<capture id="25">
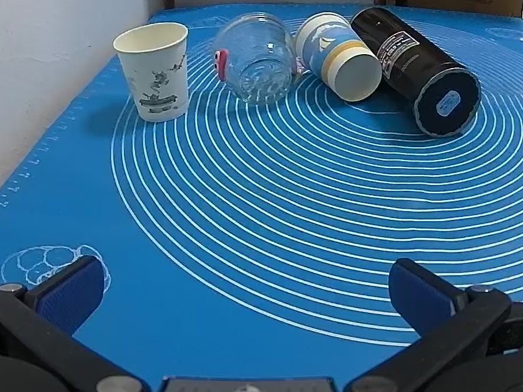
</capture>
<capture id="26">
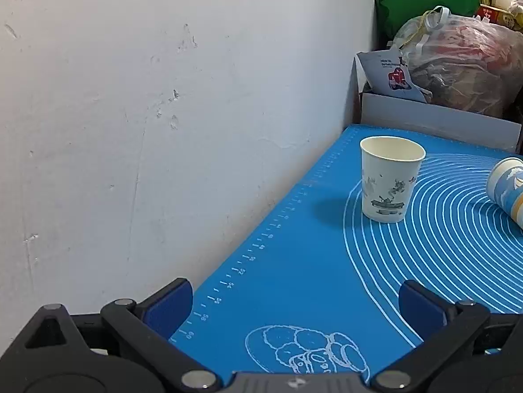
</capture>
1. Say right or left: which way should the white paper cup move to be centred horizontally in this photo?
left
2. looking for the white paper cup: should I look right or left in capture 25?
left
